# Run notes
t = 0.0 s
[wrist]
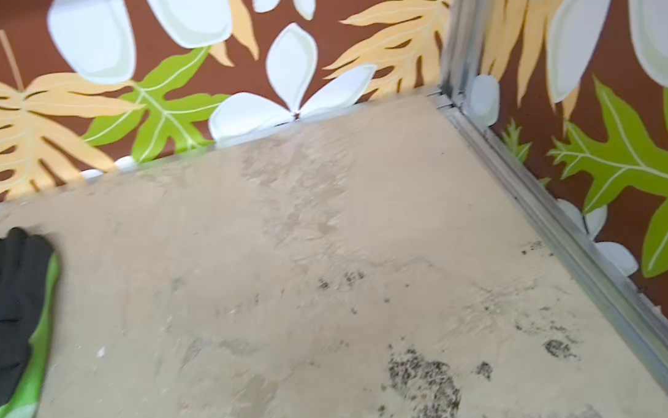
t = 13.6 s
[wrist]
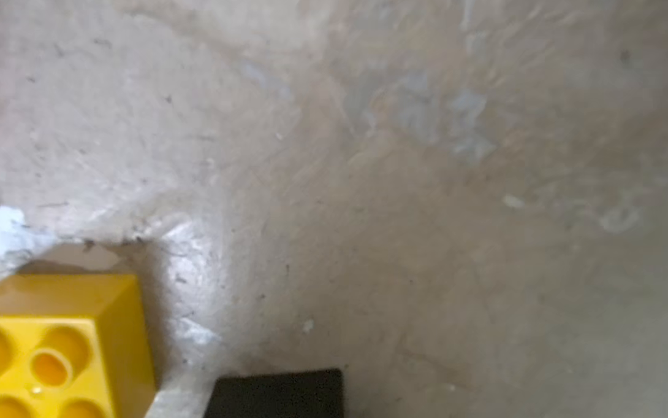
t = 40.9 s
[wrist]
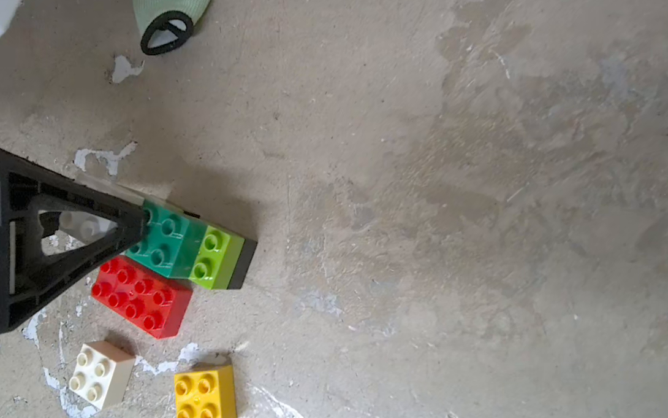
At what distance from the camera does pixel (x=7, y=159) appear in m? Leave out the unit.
0.150

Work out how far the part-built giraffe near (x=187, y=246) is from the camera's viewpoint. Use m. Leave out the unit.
0.230

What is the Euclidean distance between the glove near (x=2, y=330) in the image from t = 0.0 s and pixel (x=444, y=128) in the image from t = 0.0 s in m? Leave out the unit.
0.499

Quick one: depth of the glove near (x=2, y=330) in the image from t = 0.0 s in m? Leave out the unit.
0.328

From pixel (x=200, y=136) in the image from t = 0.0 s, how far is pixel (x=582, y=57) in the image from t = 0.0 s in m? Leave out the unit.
0.427

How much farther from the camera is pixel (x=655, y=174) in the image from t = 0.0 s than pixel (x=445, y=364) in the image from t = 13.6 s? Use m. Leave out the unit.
0.285

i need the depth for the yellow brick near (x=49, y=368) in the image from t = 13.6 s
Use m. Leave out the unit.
0.073

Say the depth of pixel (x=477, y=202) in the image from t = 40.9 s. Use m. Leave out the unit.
0.239

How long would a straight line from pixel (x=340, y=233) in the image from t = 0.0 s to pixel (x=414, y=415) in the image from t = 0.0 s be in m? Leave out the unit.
0.172

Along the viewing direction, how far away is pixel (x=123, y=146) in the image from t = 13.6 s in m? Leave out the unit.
0.083

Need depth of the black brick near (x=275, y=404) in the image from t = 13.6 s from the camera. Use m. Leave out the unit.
0.088

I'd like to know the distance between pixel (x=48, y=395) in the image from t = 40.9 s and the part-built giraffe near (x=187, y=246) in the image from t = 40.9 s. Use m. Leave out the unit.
0.182

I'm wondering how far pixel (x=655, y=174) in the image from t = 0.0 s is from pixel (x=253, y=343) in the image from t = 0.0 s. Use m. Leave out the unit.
0.361

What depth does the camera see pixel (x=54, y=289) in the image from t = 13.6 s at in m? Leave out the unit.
0.082

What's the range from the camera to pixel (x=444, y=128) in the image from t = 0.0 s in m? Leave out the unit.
0.520

